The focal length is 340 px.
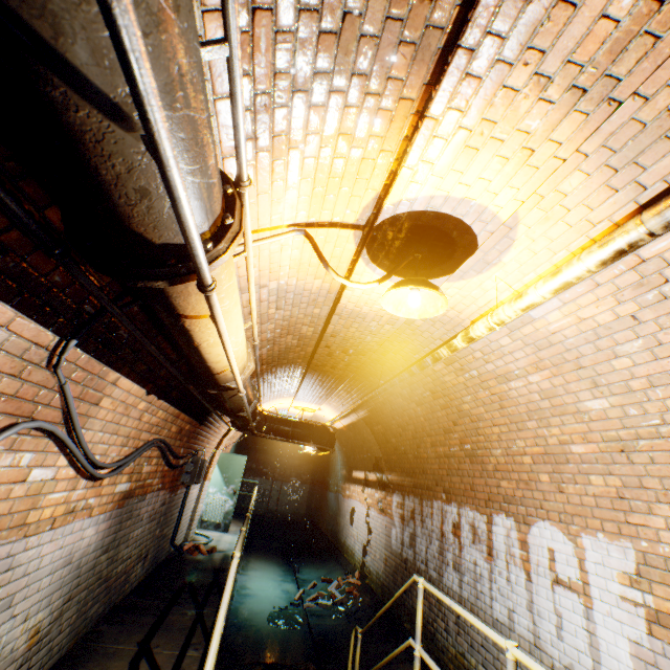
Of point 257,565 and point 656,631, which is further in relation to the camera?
point 257,565

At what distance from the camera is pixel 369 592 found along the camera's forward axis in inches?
307

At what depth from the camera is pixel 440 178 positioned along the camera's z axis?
79.8 inches

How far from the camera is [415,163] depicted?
1.96 m

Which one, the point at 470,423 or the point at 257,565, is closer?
the point at 470,423

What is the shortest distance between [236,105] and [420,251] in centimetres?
181

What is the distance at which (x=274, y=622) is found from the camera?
22.7ft

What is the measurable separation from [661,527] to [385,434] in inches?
215

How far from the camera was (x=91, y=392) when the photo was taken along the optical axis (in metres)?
2.46

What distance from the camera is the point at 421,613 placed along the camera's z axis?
3.07 meters

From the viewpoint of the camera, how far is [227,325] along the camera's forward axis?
1937 mm

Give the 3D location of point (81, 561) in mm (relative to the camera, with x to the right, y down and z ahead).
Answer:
(-2392, 2135, 3156)

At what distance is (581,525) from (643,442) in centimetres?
110

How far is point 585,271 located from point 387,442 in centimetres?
657

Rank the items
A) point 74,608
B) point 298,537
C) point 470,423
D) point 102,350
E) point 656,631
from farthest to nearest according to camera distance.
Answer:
point 298,537
point 470,423
point 74,608
point 656,631
point 102,350

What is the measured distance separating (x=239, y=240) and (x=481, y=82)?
1.32 metres

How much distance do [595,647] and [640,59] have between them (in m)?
4.21

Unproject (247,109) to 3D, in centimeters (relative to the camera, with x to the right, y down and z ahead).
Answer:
(-41, -107, 158)

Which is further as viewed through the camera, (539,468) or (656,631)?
(539,468)

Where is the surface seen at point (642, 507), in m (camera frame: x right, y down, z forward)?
(2.45, 1.37, 2.67)

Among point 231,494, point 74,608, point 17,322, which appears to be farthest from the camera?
point 231,494

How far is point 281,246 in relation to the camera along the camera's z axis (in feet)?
8.95

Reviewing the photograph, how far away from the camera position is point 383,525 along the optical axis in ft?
26.3
